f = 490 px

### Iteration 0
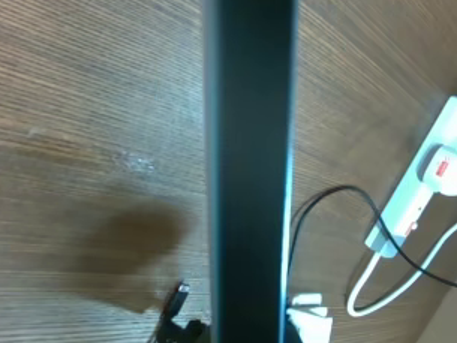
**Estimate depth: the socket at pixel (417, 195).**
55.3 cm.

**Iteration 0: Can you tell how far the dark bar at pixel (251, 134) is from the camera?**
5.4 cm.

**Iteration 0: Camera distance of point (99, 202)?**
31.9 cm.


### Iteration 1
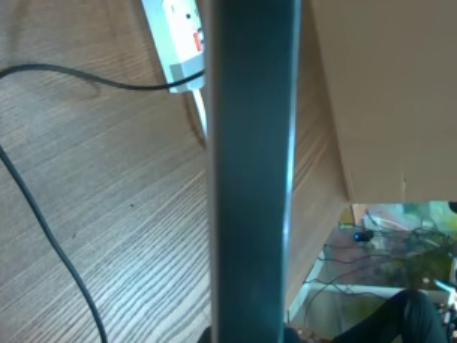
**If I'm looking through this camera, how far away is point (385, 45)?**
78.3 cm.

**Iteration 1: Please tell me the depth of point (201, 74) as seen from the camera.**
50.5 cm.

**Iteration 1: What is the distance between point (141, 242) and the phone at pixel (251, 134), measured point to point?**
42.1 cm.


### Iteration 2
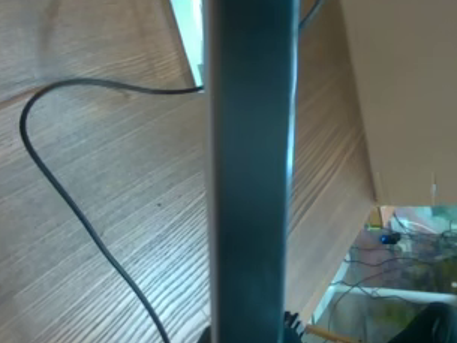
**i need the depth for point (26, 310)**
34.3 cm.

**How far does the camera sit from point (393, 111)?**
83.3 cm.

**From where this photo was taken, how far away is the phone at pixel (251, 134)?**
5.4 cm.

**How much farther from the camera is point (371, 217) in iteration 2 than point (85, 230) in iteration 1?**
53.0 cm.

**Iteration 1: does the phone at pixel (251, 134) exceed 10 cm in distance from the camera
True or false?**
False.

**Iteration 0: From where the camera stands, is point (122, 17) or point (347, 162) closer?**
Point (122, 17).

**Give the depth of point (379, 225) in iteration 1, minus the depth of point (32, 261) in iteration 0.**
218.7 cm.

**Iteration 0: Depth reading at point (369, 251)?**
59.6 cm.

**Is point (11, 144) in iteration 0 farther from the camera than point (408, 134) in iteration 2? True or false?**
False.

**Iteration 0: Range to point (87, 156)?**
29.8 cm.

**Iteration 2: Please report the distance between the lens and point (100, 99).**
40.0 cm.

